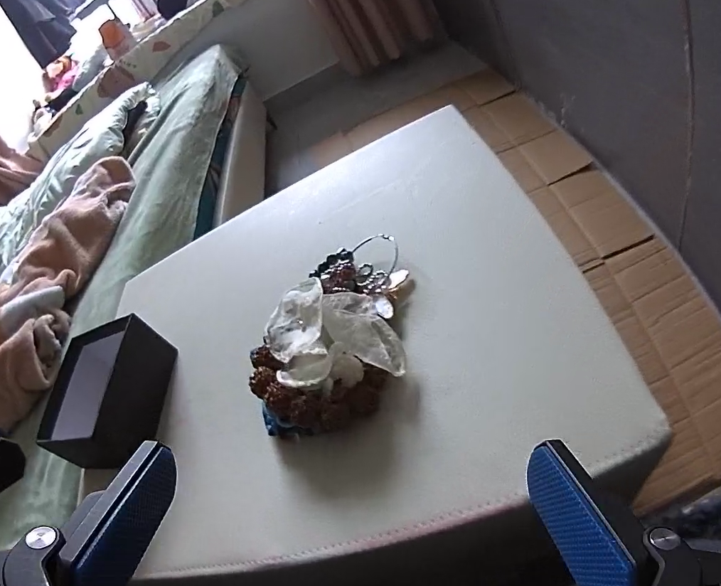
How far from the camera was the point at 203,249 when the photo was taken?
0.458m

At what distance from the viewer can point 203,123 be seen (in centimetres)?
99.0

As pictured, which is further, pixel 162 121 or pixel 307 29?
pixel 307 29

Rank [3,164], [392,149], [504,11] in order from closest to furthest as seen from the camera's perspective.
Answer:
[392,149] → [504,11] → [3,164]

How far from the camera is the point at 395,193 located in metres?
0.361

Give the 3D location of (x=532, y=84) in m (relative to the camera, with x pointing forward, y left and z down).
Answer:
(1.042, -0.470, -0.576)

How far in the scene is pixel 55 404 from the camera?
1.058 ft

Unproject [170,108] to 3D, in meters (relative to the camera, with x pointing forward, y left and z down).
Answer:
(1.061, 0.521, -0.521)

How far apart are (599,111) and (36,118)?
2.545 m

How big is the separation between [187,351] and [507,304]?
0.879ft

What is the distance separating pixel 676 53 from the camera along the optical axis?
411 mm

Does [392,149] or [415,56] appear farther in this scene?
[415,56]

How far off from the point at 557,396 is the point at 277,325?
0.172 m

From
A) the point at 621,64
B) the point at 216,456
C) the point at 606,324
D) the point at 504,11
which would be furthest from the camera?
the point at 504,11

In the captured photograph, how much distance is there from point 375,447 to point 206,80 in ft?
4.148

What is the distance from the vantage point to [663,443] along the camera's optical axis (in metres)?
0.159

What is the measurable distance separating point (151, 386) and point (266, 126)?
1544 mm

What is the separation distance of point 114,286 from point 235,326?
285 millimetres

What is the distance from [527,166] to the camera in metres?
0.961

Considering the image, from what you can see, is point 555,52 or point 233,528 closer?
point 233,528

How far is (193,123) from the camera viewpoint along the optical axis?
0.943m

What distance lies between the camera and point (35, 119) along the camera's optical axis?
177.6cm

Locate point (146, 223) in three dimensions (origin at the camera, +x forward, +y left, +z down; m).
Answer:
(0.632, 0.338, -0.114)
